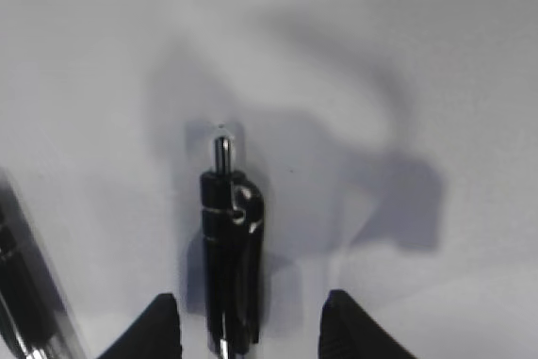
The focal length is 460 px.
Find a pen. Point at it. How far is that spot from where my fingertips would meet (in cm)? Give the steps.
Where the fingertips would meet: at (245, 304), depth ≈ 12.1 cm
Pen: at (231, 198), depth ≈ 11.2 cm
Ahead = object depth - fingertip depth = 11.2 - 12.1 = -0.9 cm
Right of the fingertips ≈ -0.3 cm
Down from the fingertips ≈ -2.8 cm
Straight-line distance = sqrt(ahead^2 + right^2 + down^2) = sqrt((-0.9)^2 + (-0.3)^2 + (-2.8)^2) = 3.0 cm
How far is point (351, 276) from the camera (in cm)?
12.6
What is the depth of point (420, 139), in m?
0.114
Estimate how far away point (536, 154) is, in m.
0.113
